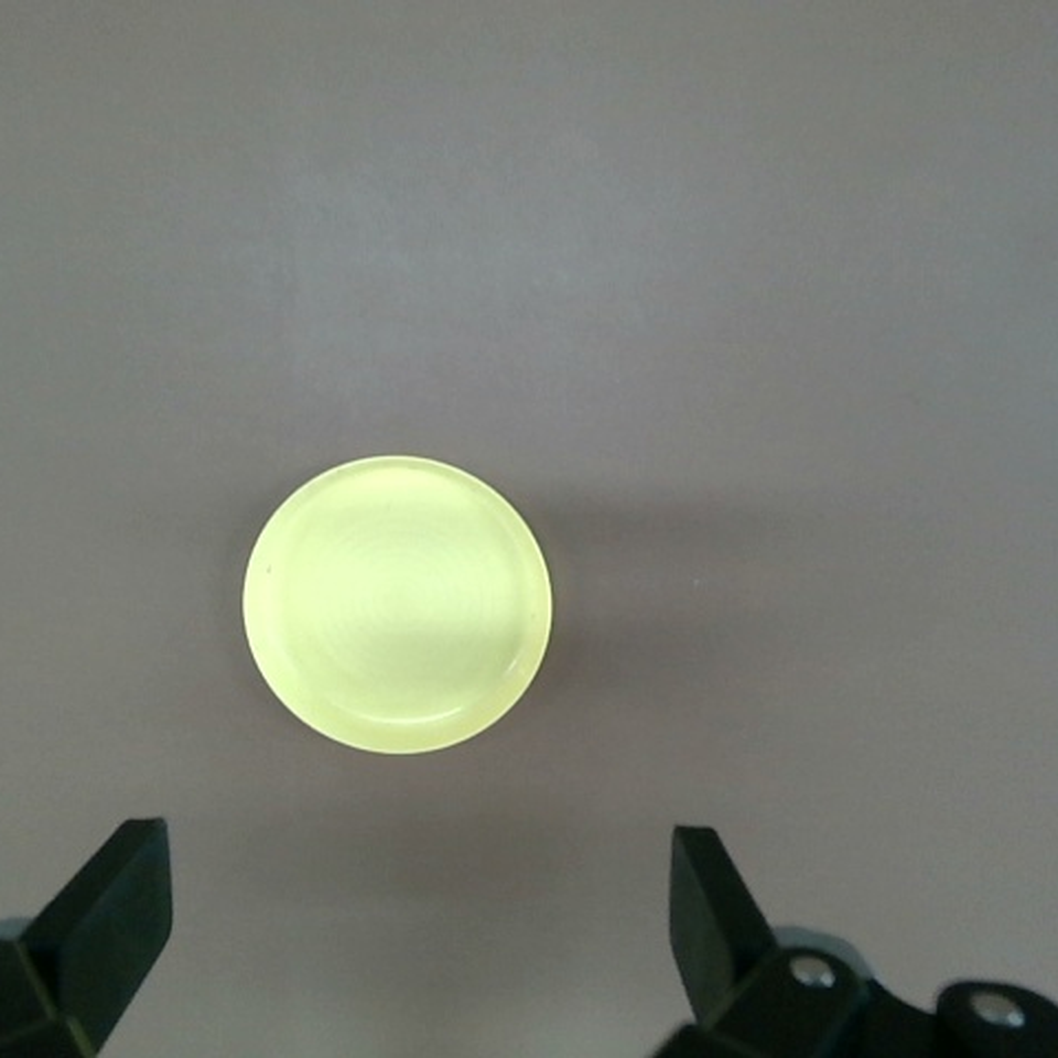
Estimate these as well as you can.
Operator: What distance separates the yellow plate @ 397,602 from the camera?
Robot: 52.8cm.
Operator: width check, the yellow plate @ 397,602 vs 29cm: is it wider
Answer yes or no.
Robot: No.
